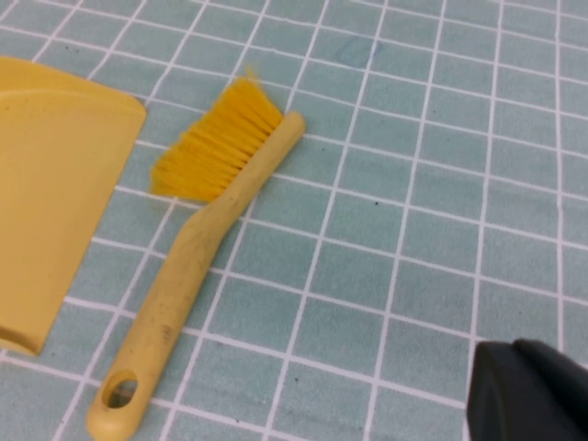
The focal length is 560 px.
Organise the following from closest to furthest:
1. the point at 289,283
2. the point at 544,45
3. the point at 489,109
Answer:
the point at 289,283 → the point at 489,109 → the point at 544,45

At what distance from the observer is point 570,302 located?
321mm

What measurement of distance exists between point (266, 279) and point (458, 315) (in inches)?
4.31

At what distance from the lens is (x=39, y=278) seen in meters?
0.308

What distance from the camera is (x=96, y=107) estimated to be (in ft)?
1.243

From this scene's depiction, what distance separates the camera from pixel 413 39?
0.439 m

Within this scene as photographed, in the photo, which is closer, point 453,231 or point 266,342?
point 266,342

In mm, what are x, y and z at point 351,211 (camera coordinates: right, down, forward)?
(37, -13, 346)

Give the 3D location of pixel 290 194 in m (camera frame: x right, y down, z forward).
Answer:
(-0.001, -0.024, 0.351)

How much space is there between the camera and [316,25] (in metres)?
0.442

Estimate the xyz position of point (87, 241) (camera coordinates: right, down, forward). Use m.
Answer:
(-0.118, 0.005, 0.324)

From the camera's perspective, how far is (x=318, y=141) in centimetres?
37.6

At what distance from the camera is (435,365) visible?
0.971ft

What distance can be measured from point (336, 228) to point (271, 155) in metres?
0.061

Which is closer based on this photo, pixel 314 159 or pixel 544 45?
pixel 314 159

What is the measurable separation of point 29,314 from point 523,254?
282 millimetres

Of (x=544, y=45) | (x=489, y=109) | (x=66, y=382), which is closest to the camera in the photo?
(x=66, y=382)

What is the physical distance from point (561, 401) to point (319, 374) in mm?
204

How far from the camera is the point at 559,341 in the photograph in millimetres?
308

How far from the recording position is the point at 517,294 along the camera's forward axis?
32.2 centimetres

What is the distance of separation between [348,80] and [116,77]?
167mm

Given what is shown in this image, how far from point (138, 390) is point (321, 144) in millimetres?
196

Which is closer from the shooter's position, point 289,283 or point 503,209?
point 289,283
